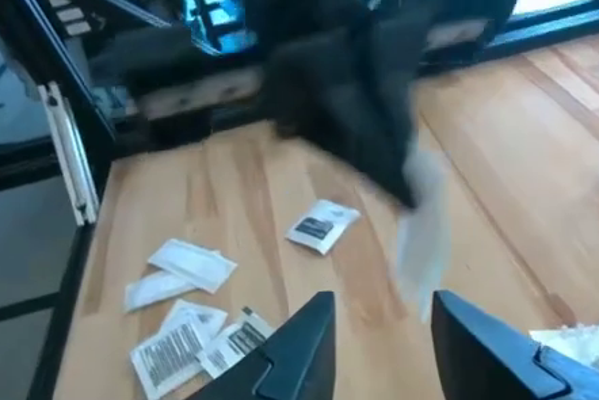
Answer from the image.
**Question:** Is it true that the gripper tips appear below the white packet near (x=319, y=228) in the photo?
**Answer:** Yes.

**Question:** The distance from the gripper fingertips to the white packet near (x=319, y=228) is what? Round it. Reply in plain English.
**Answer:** The separation between the fingertips and the white packet near (x=319, y=228) measures 12in.

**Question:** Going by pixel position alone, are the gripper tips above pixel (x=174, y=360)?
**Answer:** Yes.

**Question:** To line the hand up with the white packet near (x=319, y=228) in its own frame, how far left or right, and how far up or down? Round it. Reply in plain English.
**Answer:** To line the gripper up with the white packet near (x=319, y=228) in its own frame, it should move 2in to the left and 3in down.

